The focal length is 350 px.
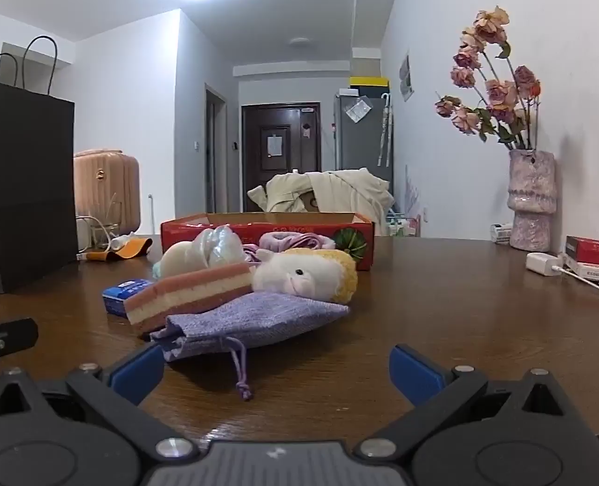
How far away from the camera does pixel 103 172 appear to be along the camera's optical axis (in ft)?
2.45

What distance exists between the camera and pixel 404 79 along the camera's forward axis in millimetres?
2323

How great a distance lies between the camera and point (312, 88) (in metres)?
4.74

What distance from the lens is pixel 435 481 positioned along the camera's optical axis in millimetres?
42

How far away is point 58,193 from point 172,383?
20.28 inches

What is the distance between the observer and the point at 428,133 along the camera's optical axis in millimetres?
1926

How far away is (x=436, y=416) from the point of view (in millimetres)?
64

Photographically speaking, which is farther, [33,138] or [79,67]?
[79,67]

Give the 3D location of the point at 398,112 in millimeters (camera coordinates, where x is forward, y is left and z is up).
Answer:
(2777, -869, 1136)

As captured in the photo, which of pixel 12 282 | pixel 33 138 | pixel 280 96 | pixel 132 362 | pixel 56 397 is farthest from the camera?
pixel 280 96

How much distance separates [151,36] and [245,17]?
3.226 ft

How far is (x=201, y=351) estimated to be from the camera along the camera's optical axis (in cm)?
20.2

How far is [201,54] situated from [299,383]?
3990mm

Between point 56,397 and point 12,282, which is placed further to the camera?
point 12,282

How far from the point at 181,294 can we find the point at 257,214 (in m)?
0.49

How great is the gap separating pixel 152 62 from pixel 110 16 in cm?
75.5

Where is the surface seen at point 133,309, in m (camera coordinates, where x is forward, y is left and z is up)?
(0.259, 0.137, -0.053)

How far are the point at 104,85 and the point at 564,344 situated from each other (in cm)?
379.9

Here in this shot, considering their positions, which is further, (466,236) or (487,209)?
(466,236)

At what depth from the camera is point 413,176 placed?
2383 mm

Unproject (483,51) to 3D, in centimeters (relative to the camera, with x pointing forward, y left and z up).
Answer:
(68.4, -46.6, 48.7)

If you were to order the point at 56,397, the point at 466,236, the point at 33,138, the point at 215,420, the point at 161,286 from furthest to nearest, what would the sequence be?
the point at 466,236, the point at 33,138, the point at 161,286, the point at 215,420, the point at 56,397

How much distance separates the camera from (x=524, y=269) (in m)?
0.51
